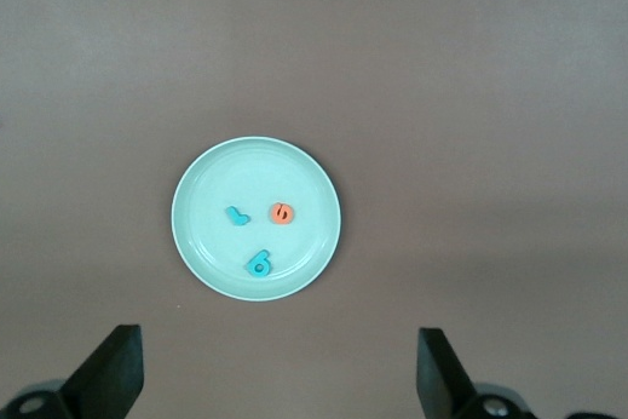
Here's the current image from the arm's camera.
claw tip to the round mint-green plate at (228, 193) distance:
0.412 m
